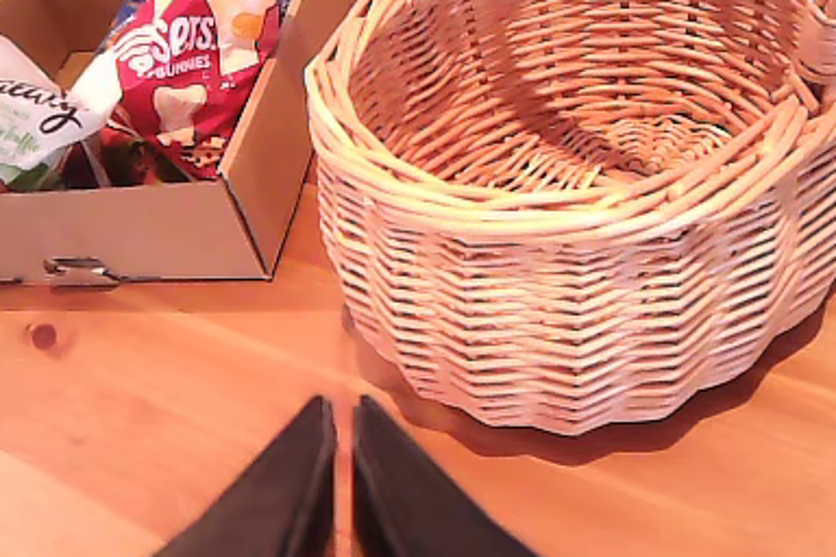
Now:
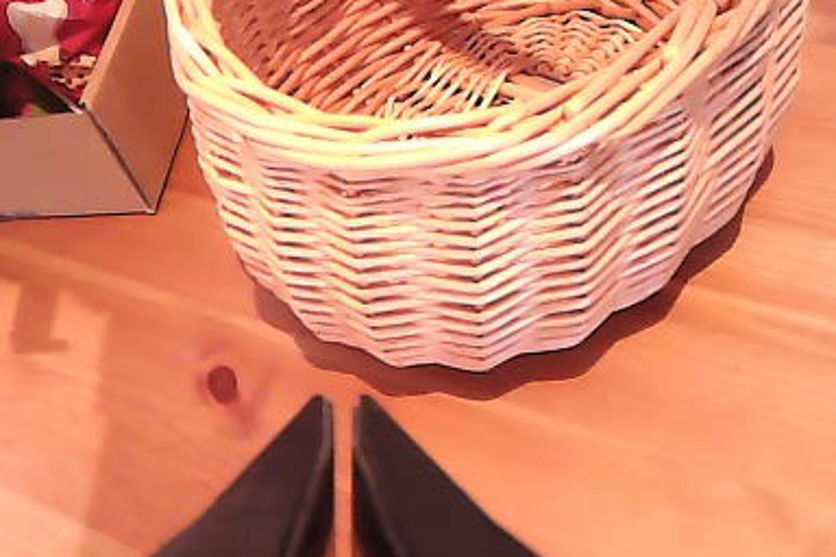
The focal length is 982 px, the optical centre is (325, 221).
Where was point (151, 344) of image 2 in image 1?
[257, 394]
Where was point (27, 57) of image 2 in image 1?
[163, 137]
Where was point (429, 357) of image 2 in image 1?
[524, 419]
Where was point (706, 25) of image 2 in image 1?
[798, 127]
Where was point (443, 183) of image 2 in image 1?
[553, 251]
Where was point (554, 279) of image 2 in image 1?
[648, 349]
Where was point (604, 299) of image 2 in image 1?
[692, 373]
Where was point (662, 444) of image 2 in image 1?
[742, 518]
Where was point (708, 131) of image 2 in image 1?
[797, 224]
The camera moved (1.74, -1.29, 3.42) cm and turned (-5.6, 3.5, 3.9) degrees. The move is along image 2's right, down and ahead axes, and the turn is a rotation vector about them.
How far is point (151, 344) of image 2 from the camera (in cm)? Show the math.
Same point in image 1: (257, 394)
Lens distortion: small
With the camera's turn undone = (257, 394) rotated by (5.6, -3.5, -3.9) degrees = (206, 303)
Disparity in x = 206 - 151 = 55 px
Pixels from centre = 206 - 325 = -119 px
Depth = (focal length * move right - pixels from centre * move ahead) / disparity = (982 * 1.74 - (-119) * 3.42) / 55 = (1708.68 - (-406.98)) / 55 = 2115.66 / 55 = 38.5 cm
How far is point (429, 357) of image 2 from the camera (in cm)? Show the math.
Same point in image 1: (524, 419)
Lens distortion: small
With the camera's turn undone = (524, 419) rotated by (5.6, -3.5, -3.9) degrees = (469, 308)
Disparity in y = 308 - 357 = -49 px
Pixels from centre = 308 - 221 = 87 px
Depth = (focal length * move down - pixels from centre * move ahead) / disparity = (982 * (-1.29) - 87 * 3.42) / (-49) = (-1266.78 - 297.54) / (-49) = -1564.32 / (-49) = 31.9 cm
